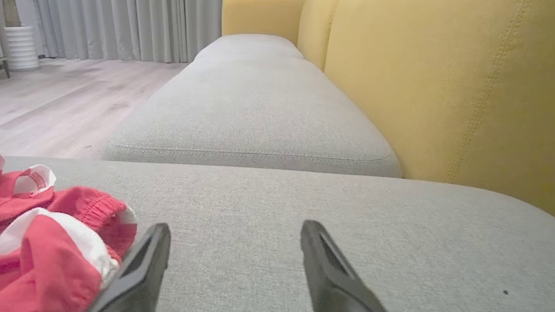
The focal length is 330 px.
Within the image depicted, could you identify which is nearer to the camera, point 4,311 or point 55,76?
point 4,311

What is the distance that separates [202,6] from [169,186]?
3523mm

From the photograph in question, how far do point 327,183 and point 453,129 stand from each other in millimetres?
289

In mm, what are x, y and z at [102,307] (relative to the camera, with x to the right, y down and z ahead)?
(-41, 35, 67)

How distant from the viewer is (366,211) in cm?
32.8

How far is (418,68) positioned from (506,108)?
19.8 cm

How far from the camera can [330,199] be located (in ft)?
1.120

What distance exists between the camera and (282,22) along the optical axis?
2.688 meters

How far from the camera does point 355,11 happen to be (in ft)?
3.850

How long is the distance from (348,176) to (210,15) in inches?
136.41

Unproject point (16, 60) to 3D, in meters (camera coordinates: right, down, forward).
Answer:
(-2.277, -0.862, 2.682)

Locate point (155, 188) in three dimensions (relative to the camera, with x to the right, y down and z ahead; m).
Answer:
(-0.124, 0.032, 0.320)

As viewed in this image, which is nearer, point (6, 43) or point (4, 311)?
point (4, 311)

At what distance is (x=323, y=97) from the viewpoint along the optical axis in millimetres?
831

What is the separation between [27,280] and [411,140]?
641 millimetres

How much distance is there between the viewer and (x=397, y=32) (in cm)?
80.5

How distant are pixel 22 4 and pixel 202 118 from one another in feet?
12.031

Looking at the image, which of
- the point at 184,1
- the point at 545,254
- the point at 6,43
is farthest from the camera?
the point at 184,1

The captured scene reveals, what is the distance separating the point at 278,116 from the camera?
658 mm

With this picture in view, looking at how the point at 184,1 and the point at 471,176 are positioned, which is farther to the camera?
the point at 184,1

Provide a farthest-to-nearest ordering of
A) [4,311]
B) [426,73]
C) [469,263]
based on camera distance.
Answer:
[426,73]
[469,263]
[4,311]

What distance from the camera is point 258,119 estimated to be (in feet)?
2.088

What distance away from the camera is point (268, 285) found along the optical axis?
213mm
